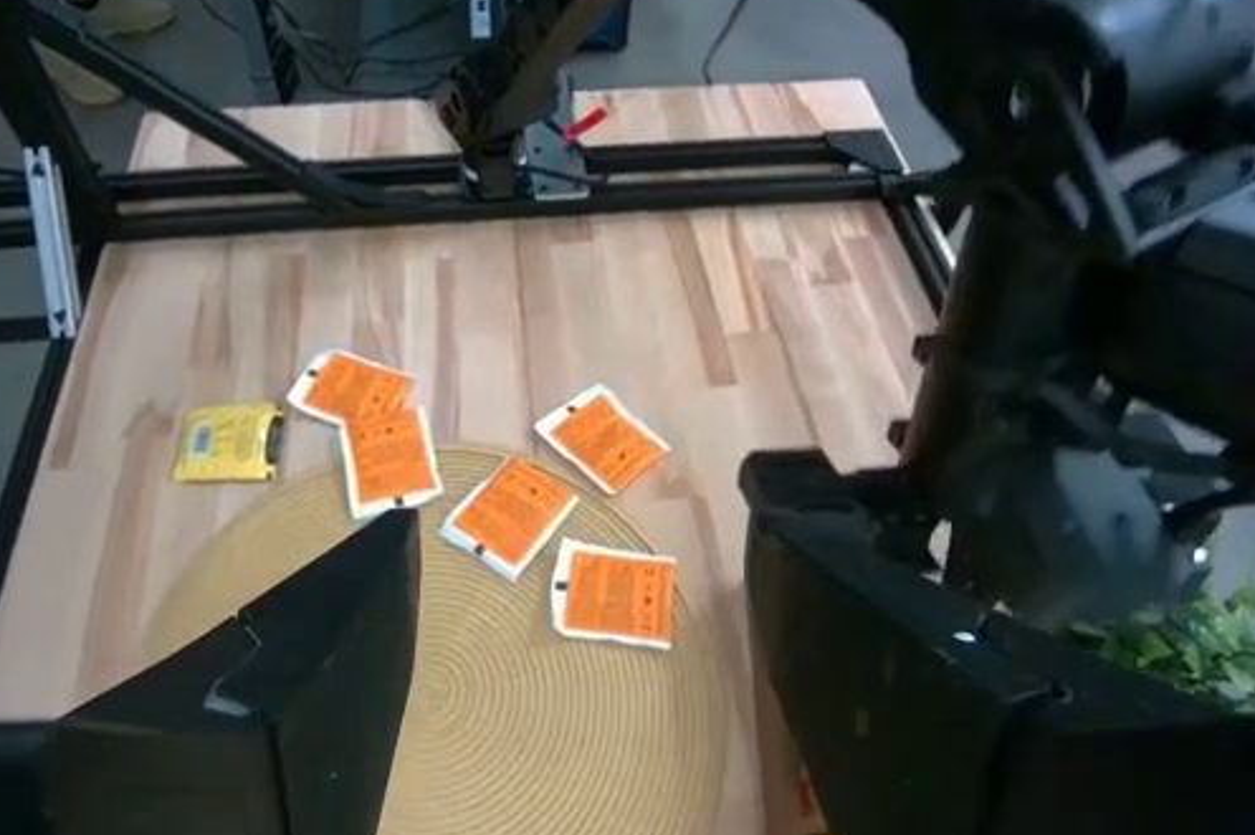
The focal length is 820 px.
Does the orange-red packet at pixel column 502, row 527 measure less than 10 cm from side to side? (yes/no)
yes
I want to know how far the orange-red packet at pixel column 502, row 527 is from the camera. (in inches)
22.7 in
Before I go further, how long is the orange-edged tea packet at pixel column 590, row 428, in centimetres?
8.3 cm
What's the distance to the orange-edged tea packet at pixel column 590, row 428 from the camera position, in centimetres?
62.5 cm
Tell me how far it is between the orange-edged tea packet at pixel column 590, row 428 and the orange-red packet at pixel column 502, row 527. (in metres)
0.106 m
